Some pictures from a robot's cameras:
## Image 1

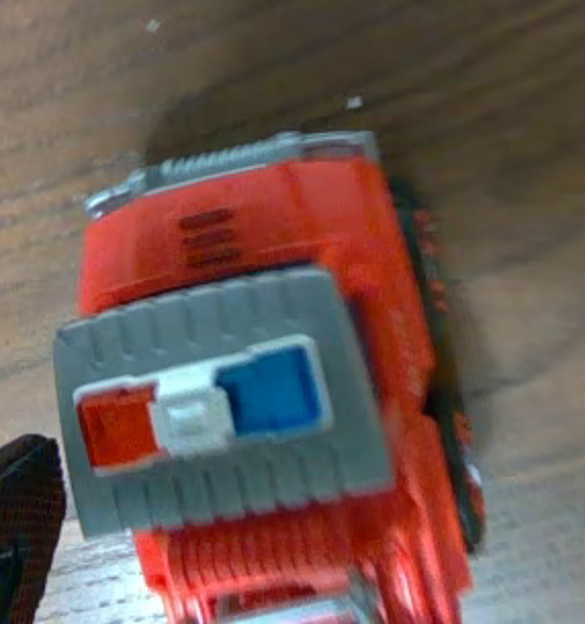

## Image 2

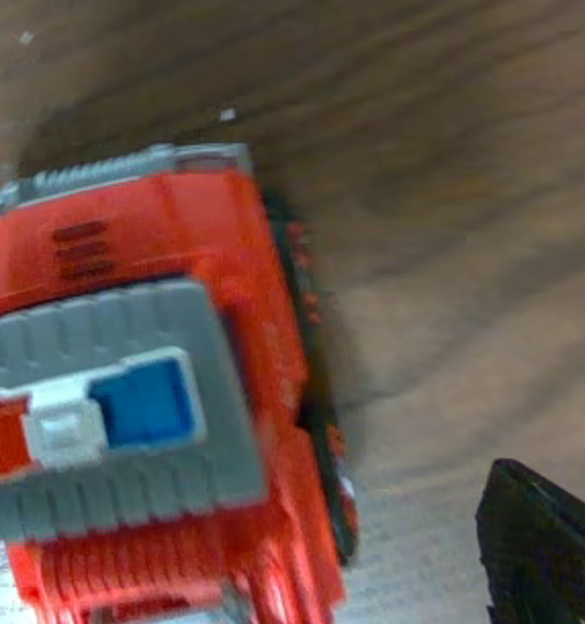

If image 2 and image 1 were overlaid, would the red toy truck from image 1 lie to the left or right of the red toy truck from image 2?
right

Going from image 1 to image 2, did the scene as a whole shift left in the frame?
yes

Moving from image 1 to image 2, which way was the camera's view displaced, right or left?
right

